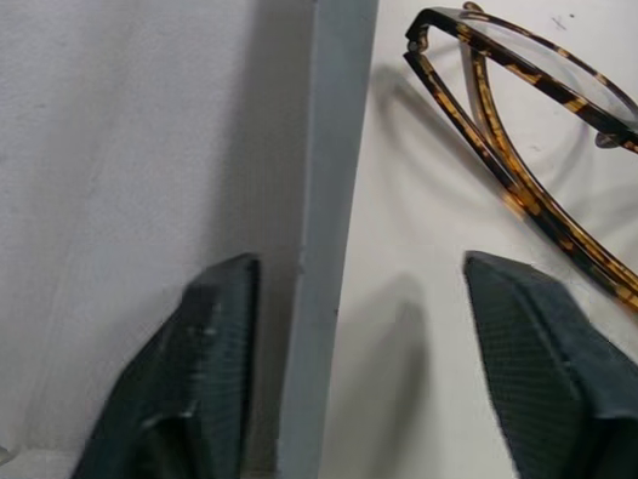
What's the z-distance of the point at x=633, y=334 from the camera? about 10.8cm
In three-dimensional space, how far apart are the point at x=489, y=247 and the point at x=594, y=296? about 2.7cm
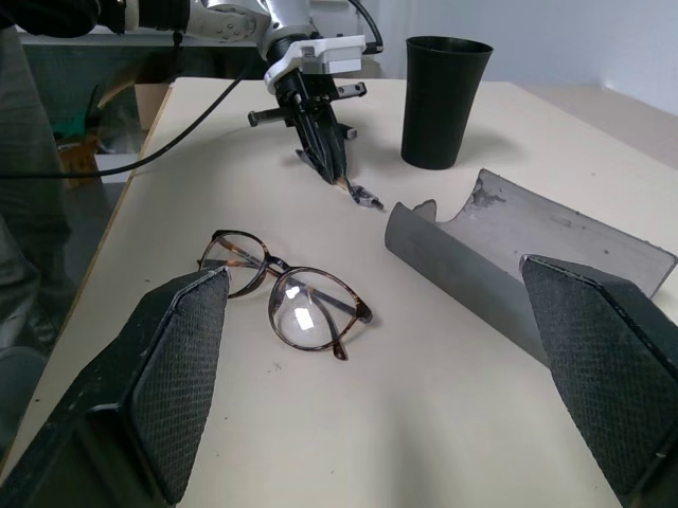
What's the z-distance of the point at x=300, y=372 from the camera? about 22.3cm
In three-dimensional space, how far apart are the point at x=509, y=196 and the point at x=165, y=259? about 26.6cm
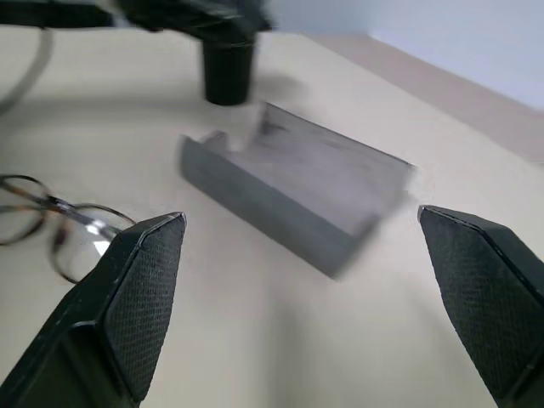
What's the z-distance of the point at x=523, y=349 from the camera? about 6.0cm
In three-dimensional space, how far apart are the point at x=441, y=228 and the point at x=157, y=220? about 7.5cm
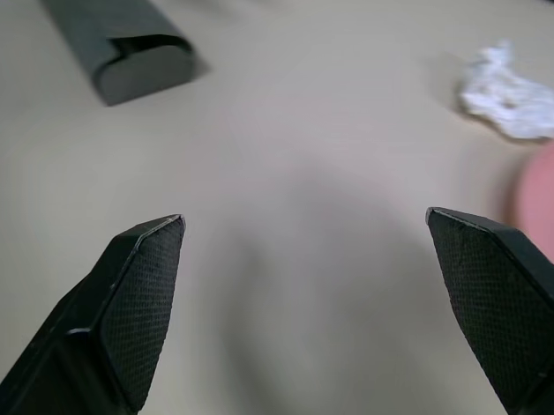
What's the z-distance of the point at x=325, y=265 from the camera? about 15.5cm
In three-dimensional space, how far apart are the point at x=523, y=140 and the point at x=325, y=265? about 17.5cm
